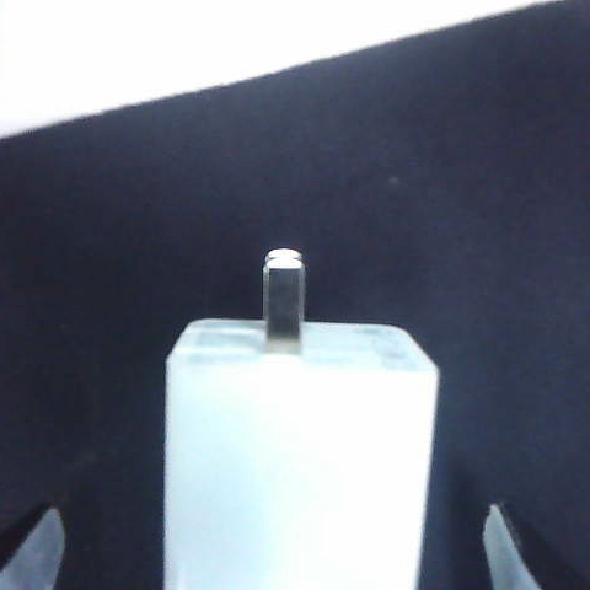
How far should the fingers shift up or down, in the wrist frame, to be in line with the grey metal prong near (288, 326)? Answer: Up by 2.6 cm
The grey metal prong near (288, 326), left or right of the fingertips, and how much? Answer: Right by 0.2 cm
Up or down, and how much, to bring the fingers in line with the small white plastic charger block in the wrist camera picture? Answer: Up by 1.4 cm
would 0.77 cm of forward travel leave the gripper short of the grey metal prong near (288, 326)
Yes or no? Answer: Yes
